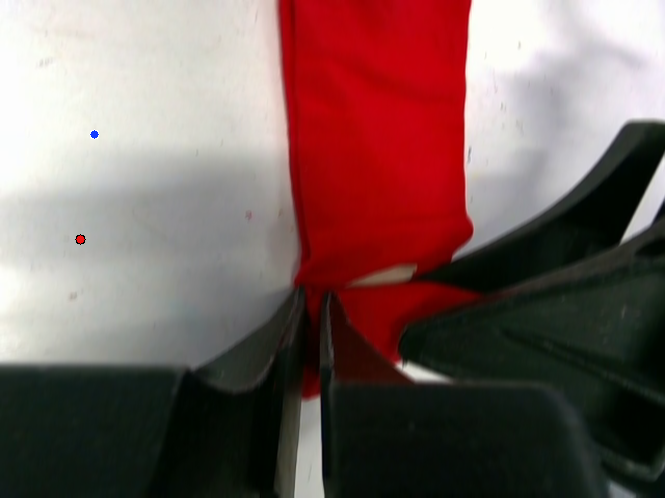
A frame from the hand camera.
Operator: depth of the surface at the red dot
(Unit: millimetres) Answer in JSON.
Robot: {"answer_mm": 111}
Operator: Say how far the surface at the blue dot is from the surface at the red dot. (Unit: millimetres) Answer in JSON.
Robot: {"answer_mm": 29}
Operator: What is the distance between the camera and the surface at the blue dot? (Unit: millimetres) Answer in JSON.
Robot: {"answer_mm": 108}
